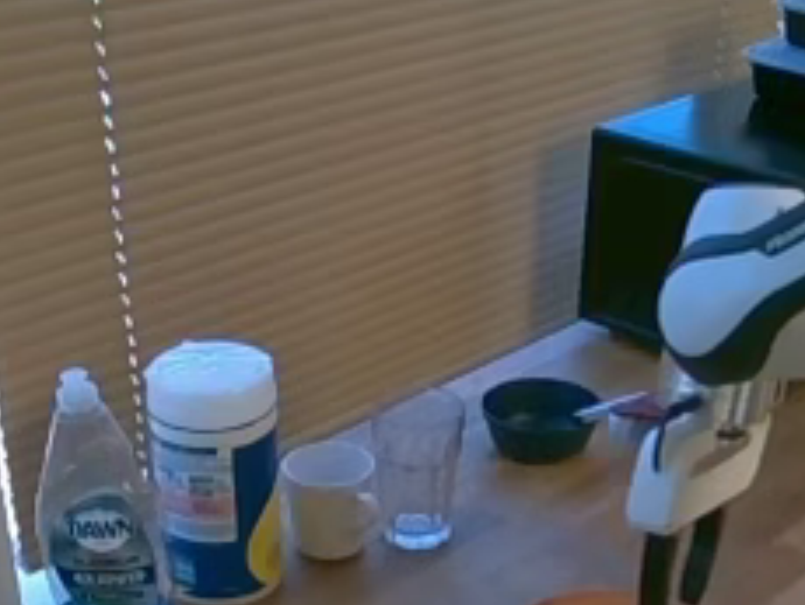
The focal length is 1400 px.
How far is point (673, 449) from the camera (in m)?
1.022
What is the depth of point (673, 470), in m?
1.022
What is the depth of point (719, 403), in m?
1.051
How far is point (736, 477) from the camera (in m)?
1.140
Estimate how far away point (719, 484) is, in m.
1.108
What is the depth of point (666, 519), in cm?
103.2
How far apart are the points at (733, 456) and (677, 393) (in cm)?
9.3
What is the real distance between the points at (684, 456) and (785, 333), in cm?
14.1
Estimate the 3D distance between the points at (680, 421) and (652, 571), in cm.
12.5
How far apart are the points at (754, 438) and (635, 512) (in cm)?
17.7
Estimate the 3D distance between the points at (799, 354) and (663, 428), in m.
0.116
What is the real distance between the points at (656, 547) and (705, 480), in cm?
6.3
